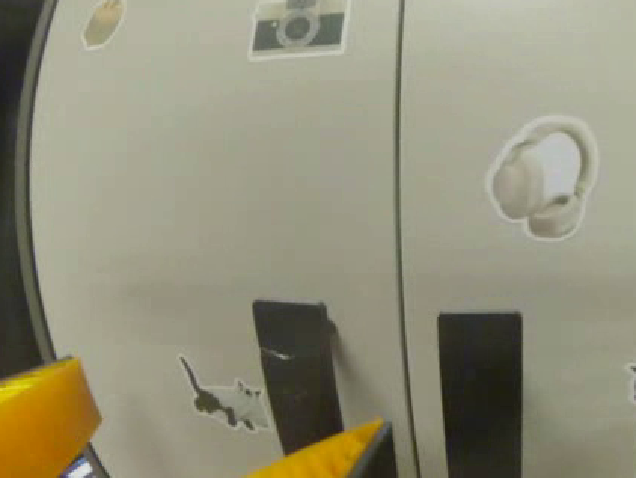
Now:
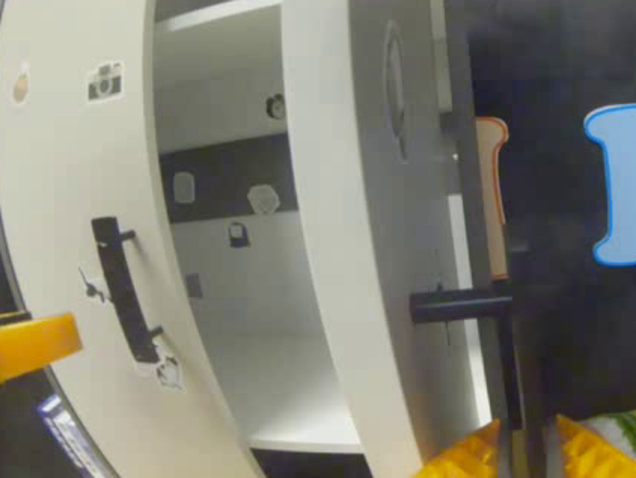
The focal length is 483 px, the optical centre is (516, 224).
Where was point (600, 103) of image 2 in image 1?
out of view
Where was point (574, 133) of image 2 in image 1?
out of view
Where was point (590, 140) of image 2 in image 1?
out of view
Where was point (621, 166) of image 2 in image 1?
out of view
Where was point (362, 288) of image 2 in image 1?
moved
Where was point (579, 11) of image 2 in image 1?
out of view
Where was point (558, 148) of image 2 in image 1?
out of view
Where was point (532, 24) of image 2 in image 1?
out of view
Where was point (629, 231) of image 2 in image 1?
out of view
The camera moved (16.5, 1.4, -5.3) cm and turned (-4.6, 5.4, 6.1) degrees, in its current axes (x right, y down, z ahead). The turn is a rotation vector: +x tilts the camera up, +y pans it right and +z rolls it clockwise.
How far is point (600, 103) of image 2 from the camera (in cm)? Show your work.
Same point in image 1: out of view, so can't triangulate
Depth by eye ≈ 55.9 cm
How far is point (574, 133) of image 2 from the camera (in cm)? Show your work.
Same point in image 1: out of view, so can't triangulate
Depth by eye ≈ 57.2 cm
